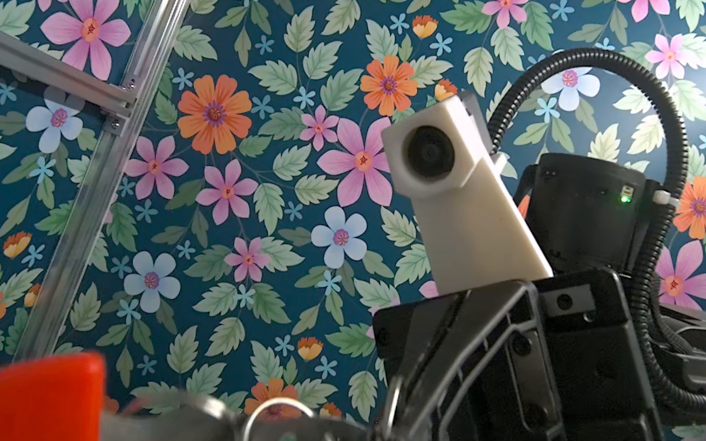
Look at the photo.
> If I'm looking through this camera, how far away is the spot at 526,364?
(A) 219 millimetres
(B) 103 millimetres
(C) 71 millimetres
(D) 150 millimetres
D
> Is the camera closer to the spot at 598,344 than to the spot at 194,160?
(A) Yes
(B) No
A
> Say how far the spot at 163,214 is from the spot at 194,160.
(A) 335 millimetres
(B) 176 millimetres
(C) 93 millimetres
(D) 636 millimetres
C
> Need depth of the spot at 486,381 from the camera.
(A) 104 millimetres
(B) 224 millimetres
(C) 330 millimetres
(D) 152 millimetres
D
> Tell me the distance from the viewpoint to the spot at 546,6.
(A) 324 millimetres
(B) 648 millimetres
B
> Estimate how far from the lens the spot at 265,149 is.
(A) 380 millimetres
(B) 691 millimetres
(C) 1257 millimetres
B
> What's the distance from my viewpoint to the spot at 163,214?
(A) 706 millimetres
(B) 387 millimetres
A
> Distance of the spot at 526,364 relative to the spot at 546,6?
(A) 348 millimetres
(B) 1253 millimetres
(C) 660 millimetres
C
